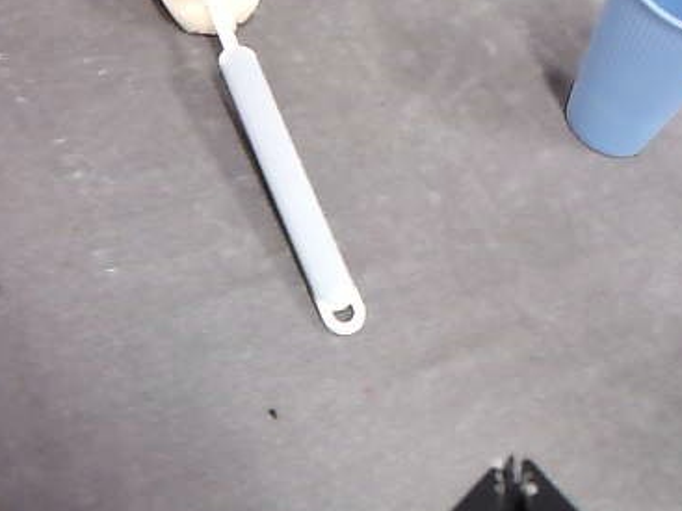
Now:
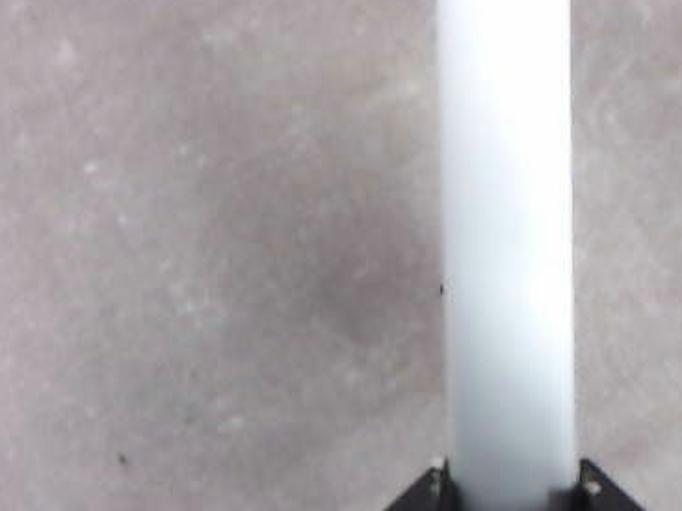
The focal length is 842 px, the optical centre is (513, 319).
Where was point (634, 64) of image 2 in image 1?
[483, 79]
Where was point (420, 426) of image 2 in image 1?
[290, 299]
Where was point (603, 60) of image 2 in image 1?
[458, 72]
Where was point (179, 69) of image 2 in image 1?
[90, 3]
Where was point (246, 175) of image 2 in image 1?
[143, 89]
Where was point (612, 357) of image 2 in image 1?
[459, 273]
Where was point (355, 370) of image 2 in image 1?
[232, 248]
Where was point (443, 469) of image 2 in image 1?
on the gripper
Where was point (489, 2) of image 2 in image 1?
out of view
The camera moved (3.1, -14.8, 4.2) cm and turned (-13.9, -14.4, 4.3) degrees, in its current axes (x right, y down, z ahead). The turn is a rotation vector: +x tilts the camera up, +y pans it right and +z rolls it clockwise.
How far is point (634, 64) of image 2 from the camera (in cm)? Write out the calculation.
Same point in image 1: (483, 79)
Lens distortion: small
Corrected for the turn = (483, 79) rotated by (13.9, 14.4, -4.3) degrees = (678, -178)
Shift in y = -178 - 64 = -242 px
Pixels from centre = -178 - 319 = -497 px
Depth = (focal length * move down - pixels from centre * move ahead) / shift = (842 * (-14.8) - (-497) * 4.2) / (-242) = (-12461.6 - (-2087.4)) / (-242) = -10374.2 / (-242) = 42.9 cm
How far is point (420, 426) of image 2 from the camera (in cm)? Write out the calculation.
Same point in image 1: (290, 299)
Lens distortion: small
Corrected for the turn = (290, 299) rotated by (13.9, 14.4, -4.3) degrees = (495, 102)
Shift in y = 102 - 426 = -324 px
Pixels from centre = 102 - 319 = -217 px
Depth = (focal length * move down - pixels from centre * move ahead) / shift = (842 * (-14.8) - (-217) * 4.2) / (-324) = (-12461.6 - (-911.4)) / (-324) = -11550.2 / (-324) = 35.6 cm
